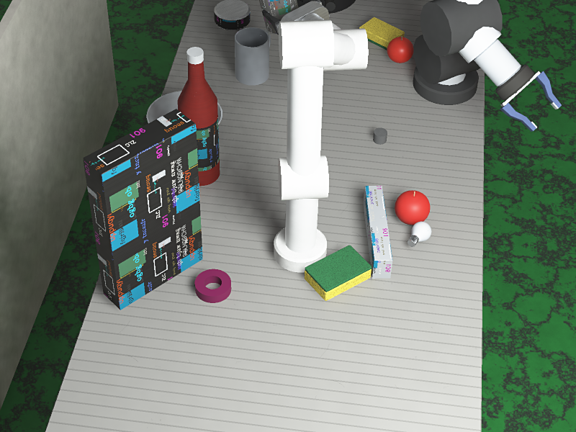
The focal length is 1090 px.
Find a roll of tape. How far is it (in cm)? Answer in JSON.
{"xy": [214, 293], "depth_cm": 194.7}
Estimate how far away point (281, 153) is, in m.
2.25
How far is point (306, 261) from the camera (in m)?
1.99
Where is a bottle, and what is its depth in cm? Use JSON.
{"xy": [203, 115], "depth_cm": 204.7}
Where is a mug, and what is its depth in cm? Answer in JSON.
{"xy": [252, 55], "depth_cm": 234.8}
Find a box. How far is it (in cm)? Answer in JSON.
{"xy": [377, 232], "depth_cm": 201.9}
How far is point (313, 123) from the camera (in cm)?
180.7
